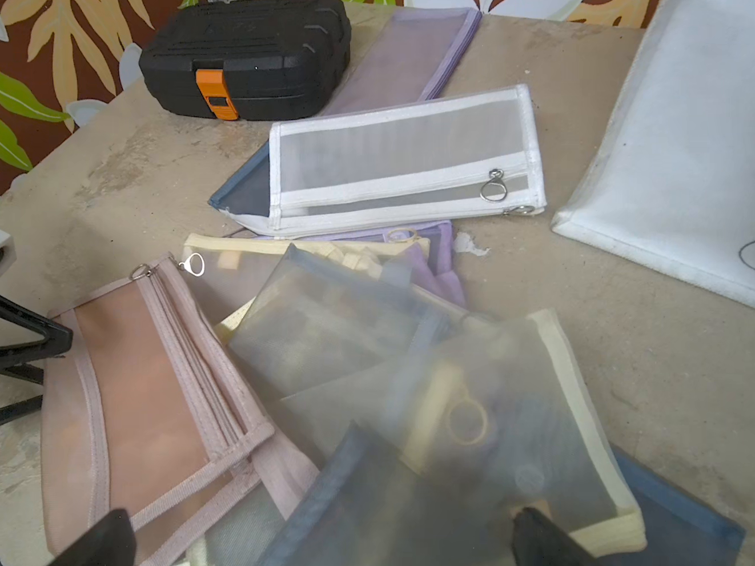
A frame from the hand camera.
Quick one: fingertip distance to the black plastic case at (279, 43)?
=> 44.6 cm.
